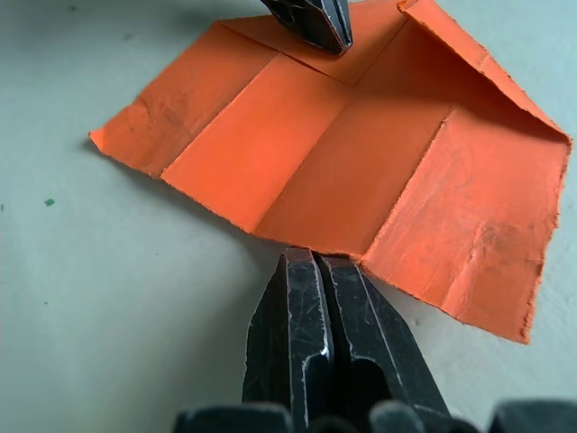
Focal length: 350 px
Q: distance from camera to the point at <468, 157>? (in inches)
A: 4.3 in from the camera.
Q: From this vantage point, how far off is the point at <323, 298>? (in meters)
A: 0.071 m from the camera.
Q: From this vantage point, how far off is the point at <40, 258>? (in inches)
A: It's roughly 4.2 in from the lens.
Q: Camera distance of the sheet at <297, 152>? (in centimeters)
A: 12.1 cm or so.
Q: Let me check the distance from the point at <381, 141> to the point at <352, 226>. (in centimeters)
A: About 3.4 cm apart.
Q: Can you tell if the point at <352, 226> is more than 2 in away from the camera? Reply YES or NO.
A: YES
